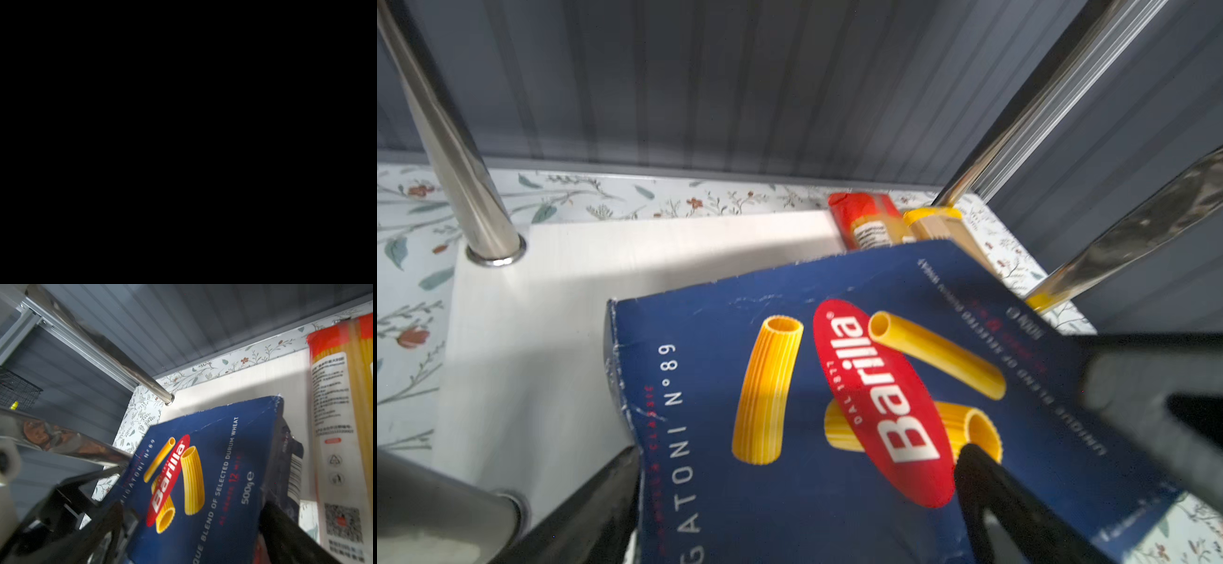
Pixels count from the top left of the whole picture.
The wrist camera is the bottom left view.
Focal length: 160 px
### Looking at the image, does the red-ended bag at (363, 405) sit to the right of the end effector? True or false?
true

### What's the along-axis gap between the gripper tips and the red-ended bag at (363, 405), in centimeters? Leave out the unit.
7.4

